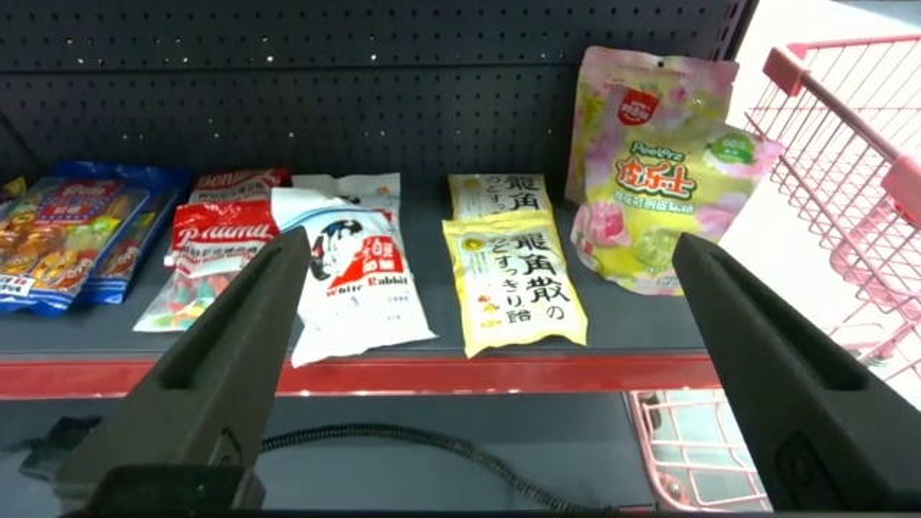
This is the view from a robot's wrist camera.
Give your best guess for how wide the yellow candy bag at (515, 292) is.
11 centimetres or so.

